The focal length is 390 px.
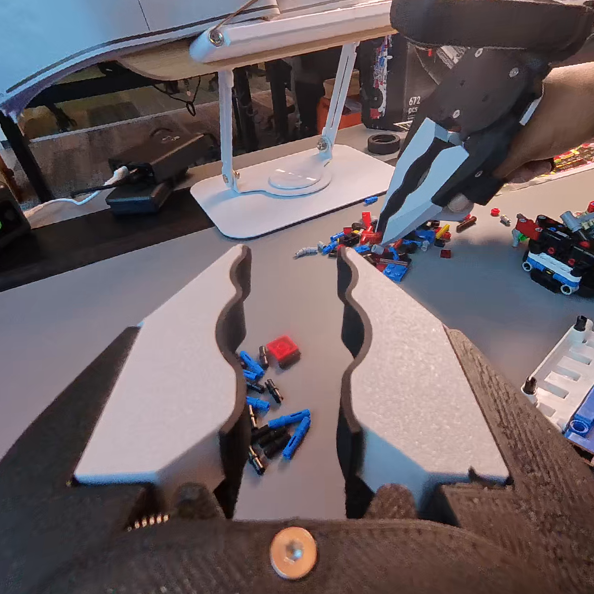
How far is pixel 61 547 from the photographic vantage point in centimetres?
5.5

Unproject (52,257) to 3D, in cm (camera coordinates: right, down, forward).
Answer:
(-24.2, -4.0, 38.5)

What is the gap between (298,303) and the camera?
299 mm

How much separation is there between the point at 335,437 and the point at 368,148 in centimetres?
42.4

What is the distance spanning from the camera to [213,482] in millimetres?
73

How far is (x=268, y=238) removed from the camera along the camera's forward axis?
376 mm

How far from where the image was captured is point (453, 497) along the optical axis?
6.1cm

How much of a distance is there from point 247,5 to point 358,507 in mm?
340

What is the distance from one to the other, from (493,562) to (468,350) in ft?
0.15

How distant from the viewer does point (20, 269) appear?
373 mm

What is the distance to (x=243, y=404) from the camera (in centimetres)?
7.5

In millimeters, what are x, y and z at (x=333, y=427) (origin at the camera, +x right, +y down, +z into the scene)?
(21, 72, 217)

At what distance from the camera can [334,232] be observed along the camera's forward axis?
0.37m

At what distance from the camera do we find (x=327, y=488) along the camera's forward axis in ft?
0.63

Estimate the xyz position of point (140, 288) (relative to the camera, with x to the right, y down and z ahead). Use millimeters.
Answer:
(-133, -8, 332)
